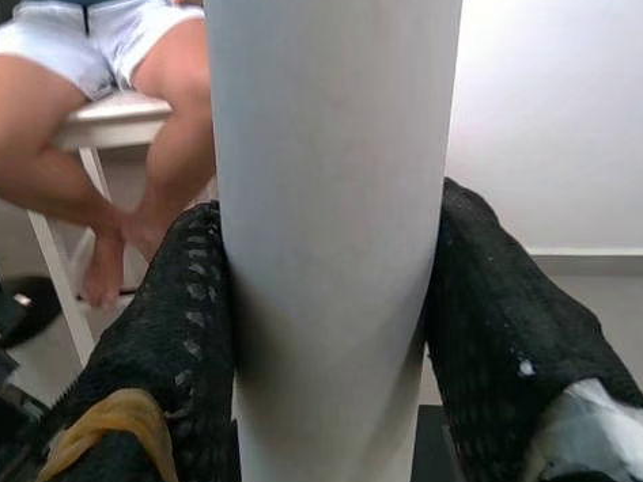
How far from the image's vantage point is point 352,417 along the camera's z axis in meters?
0.086

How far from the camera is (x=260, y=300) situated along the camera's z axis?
3.03 inches

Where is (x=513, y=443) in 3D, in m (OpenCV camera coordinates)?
(0.021, 0.022, 0.064)

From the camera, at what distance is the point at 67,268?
1.044 metres

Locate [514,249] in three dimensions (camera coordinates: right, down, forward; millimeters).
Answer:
(26, 1, 76)

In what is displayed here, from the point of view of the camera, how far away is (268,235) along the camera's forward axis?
0.071 m

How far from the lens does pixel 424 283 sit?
0.081 m

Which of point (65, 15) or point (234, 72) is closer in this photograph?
point (234, 72)

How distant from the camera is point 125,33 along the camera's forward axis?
88.3cm

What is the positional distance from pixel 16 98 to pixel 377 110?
88.3 cm

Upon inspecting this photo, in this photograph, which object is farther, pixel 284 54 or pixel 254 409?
pixel 254 409

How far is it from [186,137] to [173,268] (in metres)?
0.821

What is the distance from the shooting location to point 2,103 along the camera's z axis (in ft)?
2.549

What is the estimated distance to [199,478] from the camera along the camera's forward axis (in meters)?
0.062

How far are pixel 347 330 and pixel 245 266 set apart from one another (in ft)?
0.054

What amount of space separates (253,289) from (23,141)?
866 millimetres

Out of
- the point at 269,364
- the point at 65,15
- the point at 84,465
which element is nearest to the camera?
the point at 84,465

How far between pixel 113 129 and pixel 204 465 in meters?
0.892

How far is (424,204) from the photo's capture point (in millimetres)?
73

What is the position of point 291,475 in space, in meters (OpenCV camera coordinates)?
(-0.005, 0.040, 0.094)

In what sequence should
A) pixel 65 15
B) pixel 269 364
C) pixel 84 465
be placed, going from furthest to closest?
1. pixel 65 15
2. pixel 269 364
3. pixel 84 465

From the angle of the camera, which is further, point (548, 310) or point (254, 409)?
point (254, 409)
